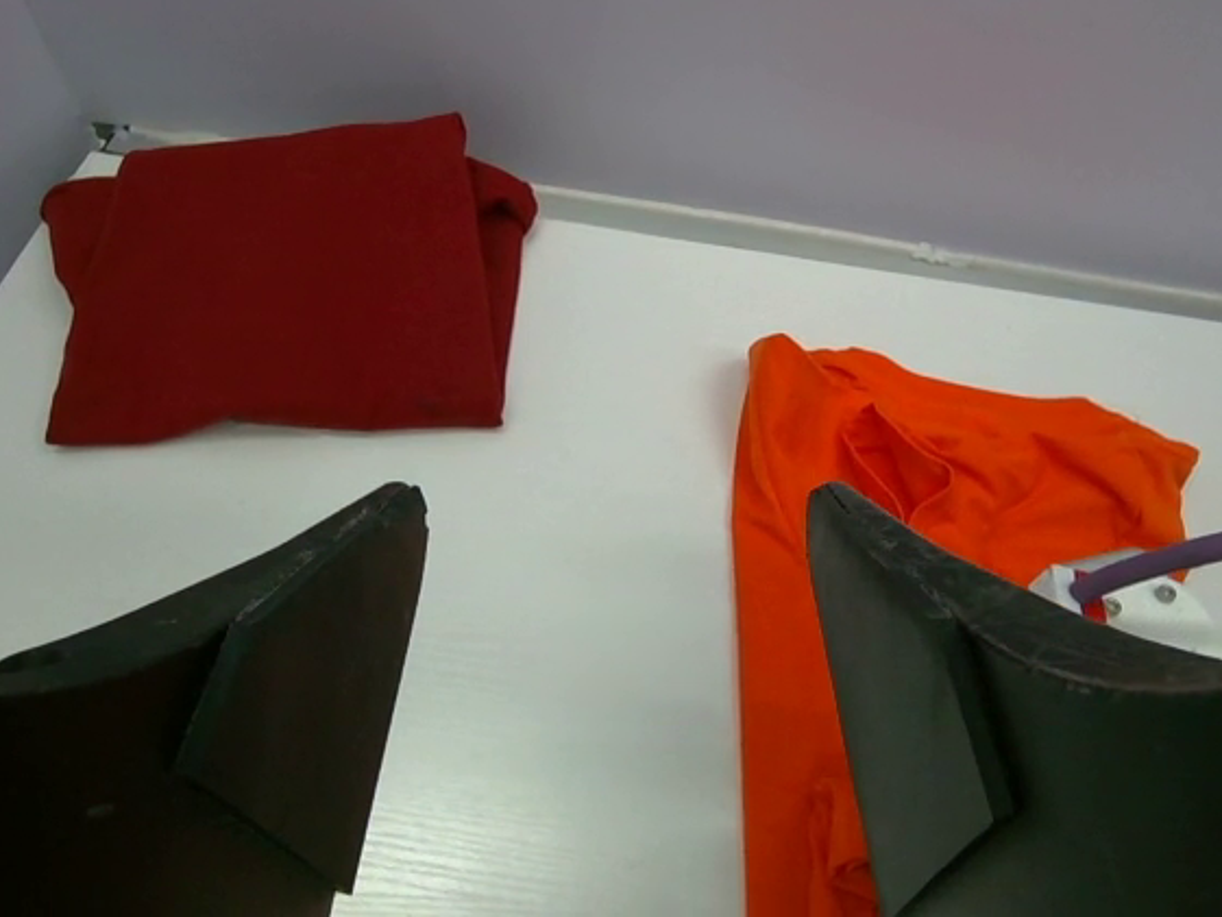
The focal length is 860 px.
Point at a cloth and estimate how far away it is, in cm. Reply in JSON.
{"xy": [308, 279], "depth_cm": 49.9}
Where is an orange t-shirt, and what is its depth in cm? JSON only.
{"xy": [1020, 482], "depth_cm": 50.6}
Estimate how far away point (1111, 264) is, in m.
0.633
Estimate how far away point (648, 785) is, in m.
0.400
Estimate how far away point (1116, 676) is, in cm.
6.6
